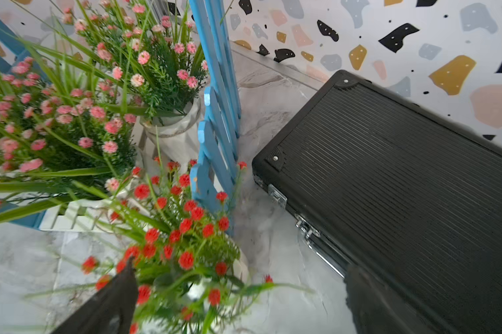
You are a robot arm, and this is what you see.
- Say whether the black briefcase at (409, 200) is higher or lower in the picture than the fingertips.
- The black briefcase at (409, 200) is higher in the picture.
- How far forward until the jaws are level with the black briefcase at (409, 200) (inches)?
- That'd be 5.1 in.
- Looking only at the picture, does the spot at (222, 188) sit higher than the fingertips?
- Yes.
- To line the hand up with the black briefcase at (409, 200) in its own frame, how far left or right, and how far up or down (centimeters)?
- The sideways and vertical offset from the gripper's axis to the black briefcase at (409, 200) is 17.6 cm to the right and 6.1 cm down.
